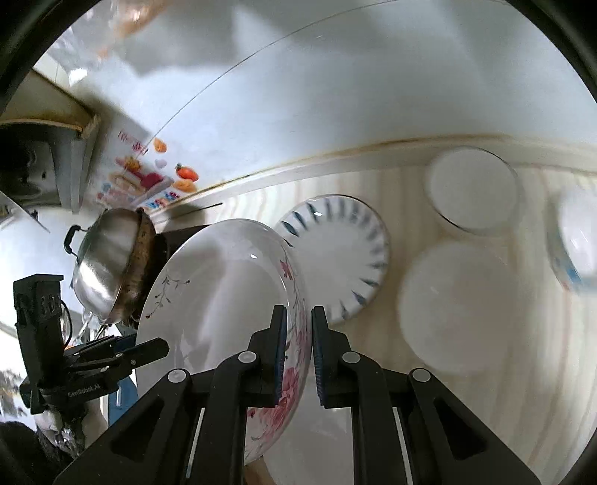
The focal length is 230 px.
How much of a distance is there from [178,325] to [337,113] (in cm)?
29.9

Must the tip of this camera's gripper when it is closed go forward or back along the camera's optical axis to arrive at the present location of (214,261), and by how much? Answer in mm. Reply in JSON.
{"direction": "forward", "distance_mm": 59}

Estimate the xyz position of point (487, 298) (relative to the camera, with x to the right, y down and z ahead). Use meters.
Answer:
(0.195, 0.046, 0.177)

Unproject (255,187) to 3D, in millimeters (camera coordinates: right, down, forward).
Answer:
(-85, -131, 432)

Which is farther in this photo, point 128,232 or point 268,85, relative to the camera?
point 128,232

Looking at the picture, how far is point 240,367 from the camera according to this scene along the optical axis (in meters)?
0.064

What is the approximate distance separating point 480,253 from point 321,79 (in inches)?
10.19

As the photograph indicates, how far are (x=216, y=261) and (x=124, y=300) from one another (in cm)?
33.5

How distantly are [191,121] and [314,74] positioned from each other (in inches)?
8.33

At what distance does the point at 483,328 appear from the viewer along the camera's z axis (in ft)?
0.555

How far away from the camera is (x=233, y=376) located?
60 mm

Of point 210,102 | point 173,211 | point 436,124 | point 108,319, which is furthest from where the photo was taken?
point 173,211

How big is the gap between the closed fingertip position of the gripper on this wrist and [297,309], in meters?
0.023

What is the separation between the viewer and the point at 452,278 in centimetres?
20.4

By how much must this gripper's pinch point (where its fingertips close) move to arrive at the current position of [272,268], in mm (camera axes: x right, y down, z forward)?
(-19, -27, 27)

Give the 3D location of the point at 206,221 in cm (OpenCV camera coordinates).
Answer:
(-22.7, -8.0, 52.9)

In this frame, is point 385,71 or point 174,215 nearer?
point 385,71

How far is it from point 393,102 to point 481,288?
9.07 inches

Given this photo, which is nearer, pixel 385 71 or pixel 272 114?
pixel 385 71

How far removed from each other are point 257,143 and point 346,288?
25.9 cm

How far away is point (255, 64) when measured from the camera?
0.193 meters

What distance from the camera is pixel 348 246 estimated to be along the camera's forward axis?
294 millimetres

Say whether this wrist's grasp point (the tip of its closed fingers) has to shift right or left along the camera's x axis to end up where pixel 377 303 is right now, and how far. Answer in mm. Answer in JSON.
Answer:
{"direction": "right", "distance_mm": 88}

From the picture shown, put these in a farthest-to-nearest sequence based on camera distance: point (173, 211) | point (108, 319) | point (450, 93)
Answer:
point (173, 211) → point (108, 319) → point (450, 93)

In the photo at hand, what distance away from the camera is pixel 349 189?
12.80 inches

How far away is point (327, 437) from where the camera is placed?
213 mm

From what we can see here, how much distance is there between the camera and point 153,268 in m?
0.419
